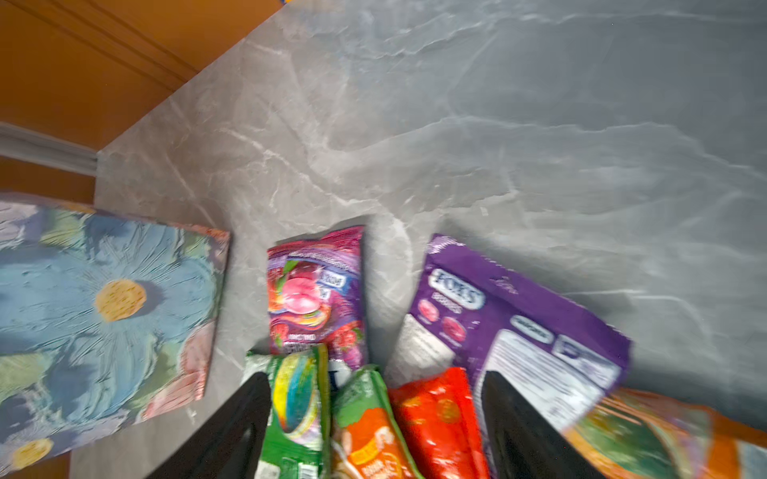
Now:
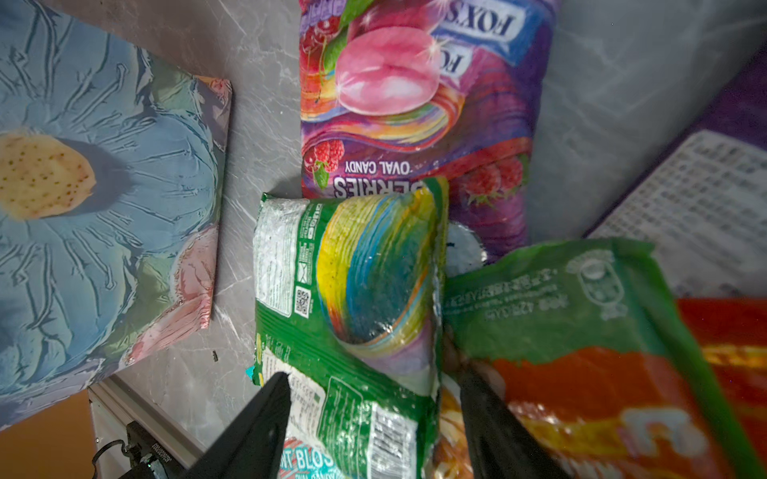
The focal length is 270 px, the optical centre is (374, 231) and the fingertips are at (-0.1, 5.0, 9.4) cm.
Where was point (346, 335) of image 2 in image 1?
[287, 429]
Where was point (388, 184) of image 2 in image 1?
[307, 344]
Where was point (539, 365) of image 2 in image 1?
[357, 423]
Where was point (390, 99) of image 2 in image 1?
[303, 307]
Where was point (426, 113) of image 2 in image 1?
[317, 313]
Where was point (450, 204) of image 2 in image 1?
[330, 353]
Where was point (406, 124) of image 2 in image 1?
[310, 318]
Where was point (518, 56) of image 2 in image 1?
[345, 292]
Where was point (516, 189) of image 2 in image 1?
[354, 344]
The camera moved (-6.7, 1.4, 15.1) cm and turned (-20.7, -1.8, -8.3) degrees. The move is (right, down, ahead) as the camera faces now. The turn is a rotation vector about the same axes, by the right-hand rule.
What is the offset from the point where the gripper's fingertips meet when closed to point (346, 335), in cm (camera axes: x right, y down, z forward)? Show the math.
In image 1: (287, 429)
Lens distortion: small
Corrected for the turn = (287, 429) rotated by (20.7, 1.8, 8.3) degrees = (292, 294)
Parallax in x = 292 − 346 = -54 px
Pixels from centre = 292 − 374 = -82 px
Depth = (focal length × move right − pixels from centre × move ahead) / parallax = (270 × (-6.7) − (-82) × 15.1) / (-54) = (-1809 − (-1238.2)) / (-54) = -570.8 / (-54) = 10.6 cm
Right of the camera ≈ -1.1 cm
Down from the camera ≈ 3.8 cm
Offset = (right, down, depth) − fingertips = (-1.1, 3.8, 10.6) − (-0.1, 5.0, 9.4) = (-1.0, -1.2, 1.2) cm
Would the fingertips close on that exact spot? no
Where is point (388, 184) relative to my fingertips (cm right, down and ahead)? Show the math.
In image 1: (307, 344)
Lens distortion: small
Corrected for the turn = (307, 344) rotated by (20.7, 1.8, 8.3) degrees = (313, 231)
Parallax in x = 313 − 388 = -75 px
Pixels from centre = 313 − 374 = -61 px
Depth = (focal length × move right − pixels from centre × move ahead) / parallax = (270 × (-6.7) − (-61) × 15.1) / (-75) = (-1809 − (-921.1)) / (-75) = -887.9 / (-75) = 11.8 cm
Right of the camera = (x − centre x) × depth / focal length = (388 − 374) × 11.8 / 270 = 0.6 cm
Down from the camera = (y − centre y) × depth / focal length = (184 − 231) × 11.8 / 270 = -2.1 cm
Offset = (right, down, depth) − fingertips = (0.6, -2.1, 11.8) − (-0.1, 5.0, 9.4) = (0.7, -7.1, 2.4) cm
Would the fingertips close on that exact spot? no
